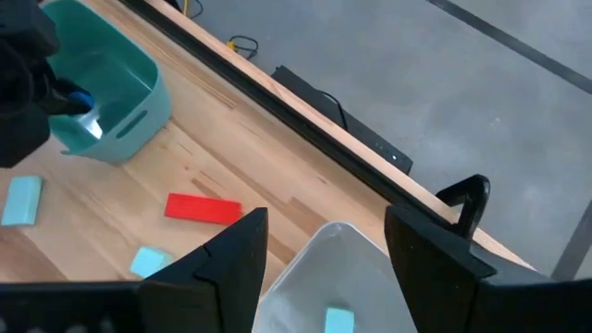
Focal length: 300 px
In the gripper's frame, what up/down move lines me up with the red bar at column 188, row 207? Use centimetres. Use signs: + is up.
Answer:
-12.1
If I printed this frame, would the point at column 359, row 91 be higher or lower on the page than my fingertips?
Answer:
Higher
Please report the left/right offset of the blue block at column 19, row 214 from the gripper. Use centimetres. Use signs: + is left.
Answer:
+35.9
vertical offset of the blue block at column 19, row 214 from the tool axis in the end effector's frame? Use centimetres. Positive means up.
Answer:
-12.7
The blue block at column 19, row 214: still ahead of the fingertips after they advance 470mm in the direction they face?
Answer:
Nope
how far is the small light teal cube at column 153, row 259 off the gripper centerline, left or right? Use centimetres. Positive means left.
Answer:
+17.9
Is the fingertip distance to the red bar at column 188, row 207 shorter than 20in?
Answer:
Yep
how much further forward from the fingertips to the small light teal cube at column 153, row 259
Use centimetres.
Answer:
18.2
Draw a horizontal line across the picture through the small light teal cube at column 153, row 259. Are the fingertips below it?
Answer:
Nope
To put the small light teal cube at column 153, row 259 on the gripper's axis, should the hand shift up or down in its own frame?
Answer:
down
